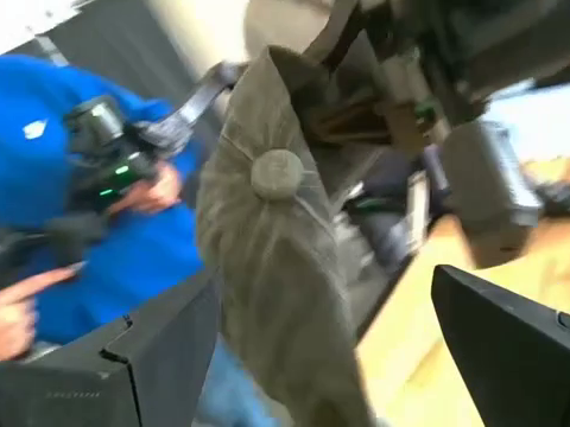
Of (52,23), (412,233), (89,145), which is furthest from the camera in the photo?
(52,23)

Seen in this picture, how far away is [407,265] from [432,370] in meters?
0.231

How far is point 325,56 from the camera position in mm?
172

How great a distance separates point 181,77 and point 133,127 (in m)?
1.684

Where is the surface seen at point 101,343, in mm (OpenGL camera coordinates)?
(-30, -21, -63)

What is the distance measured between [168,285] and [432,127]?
789mm

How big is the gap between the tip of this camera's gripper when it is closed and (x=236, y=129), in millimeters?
86

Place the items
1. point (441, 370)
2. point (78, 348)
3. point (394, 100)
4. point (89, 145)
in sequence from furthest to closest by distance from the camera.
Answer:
point (89, 145) > point (441, 370) > point (394, 100) > point (78, 348)

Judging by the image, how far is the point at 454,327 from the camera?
0.093 m

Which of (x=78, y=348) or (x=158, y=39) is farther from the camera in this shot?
(x=158, y=39)

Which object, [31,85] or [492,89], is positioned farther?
[31,85]

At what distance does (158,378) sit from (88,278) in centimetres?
79.5

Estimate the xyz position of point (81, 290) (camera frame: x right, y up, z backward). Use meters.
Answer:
(-0.398, -0.150, -0.760)

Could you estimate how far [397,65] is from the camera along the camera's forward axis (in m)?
0.157

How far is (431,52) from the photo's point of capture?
0.501ft

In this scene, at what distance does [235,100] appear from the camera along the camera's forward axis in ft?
0.557

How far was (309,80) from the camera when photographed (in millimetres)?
174

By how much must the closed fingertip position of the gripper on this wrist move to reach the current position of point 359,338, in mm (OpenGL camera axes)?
(109, -189, -523)

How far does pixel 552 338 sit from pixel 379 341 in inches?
22.97

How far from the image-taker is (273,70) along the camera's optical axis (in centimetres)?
16.3

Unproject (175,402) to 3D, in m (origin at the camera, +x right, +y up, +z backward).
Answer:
(-0.021, -0.037, -0.075)

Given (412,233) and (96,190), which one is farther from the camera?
(412,233)

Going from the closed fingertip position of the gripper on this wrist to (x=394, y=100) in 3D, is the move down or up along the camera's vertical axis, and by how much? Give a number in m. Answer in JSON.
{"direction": "up", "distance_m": 0.067}

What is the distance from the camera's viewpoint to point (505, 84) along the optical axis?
150mm

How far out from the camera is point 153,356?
65 mm

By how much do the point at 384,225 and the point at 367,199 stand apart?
0.097 meters

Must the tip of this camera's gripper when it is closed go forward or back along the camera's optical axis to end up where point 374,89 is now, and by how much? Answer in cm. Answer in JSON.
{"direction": "forward", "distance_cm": 5.7}
